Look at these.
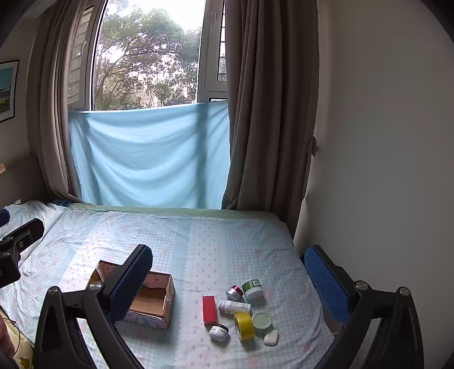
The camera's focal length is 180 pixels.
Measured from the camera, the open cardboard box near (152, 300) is 0.520 meters away.
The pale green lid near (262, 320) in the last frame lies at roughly 0.448 meters from the camera.
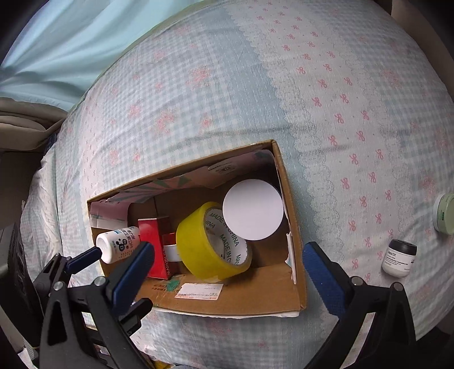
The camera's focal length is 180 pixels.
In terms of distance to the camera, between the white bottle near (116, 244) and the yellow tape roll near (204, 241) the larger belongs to the white bottle.
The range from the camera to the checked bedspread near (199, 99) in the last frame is 0.262 meters.
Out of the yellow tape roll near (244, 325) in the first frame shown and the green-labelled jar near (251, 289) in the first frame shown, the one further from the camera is the green-labelled jar.
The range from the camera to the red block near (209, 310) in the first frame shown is 0.486 meters.
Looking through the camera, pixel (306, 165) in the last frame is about 0.217 meters away.
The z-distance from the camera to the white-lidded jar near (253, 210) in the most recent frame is 0.187 meters.
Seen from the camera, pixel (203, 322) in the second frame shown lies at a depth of 0.273 meters.
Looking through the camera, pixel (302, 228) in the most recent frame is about 0.223 meters away.
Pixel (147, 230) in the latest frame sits 0.256 meters from the camera.
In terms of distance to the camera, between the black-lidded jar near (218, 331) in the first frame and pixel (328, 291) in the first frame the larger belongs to the black-lidded jar near (218, 331) in the first frame.
